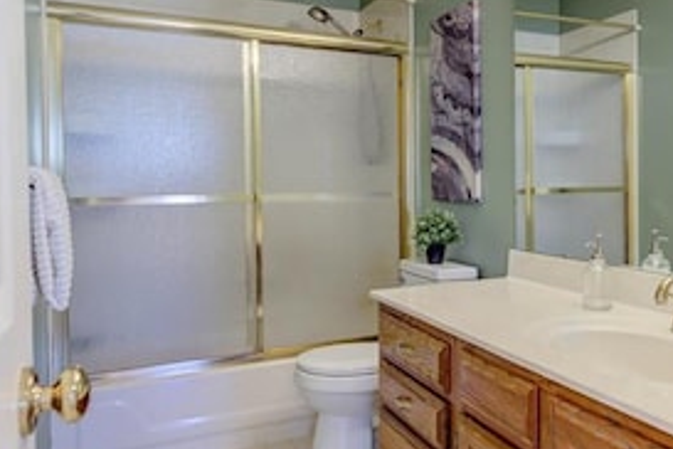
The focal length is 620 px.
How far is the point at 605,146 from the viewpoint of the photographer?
1.77m

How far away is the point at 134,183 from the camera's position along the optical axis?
3.01m

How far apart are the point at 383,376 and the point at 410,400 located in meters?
0.23

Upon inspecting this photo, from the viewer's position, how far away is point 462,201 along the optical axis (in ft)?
8.37

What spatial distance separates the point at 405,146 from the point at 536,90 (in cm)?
121

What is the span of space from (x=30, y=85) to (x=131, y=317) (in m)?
1.12

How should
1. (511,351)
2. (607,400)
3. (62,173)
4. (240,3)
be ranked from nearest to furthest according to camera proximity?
(607,400) → (511,351) → (62,173) → (240,3)

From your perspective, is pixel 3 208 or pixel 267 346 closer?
pixel 3 208

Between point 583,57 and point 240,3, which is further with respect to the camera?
point 240,3

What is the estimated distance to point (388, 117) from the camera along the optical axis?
10.7ft

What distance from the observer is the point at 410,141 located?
3.18 metres

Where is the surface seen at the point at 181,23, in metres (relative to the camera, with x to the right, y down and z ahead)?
(-0.66, -0.91, 2.96)

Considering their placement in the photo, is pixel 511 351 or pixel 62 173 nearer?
pixel 511 351

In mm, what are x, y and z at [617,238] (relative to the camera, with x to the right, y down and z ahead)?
(849, 42, 1729)

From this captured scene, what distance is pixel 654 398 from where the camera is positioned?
96 centimetres

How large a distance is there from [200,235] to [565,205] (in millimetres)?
1769

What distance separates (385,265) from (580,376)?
2.19 m

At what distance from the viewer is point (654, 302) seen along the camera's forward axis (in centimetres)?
155

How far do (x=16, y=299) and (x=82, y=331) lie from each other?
2381 millimetres

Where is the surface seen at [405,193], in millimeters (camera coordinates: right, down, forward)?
(386, -165, 3213)

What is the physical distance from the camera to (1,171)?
0.67 metres

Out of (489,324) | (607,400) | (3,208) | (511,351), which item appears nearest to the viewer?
(3,208)

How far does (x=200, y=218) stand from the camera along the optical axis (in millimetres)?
3089
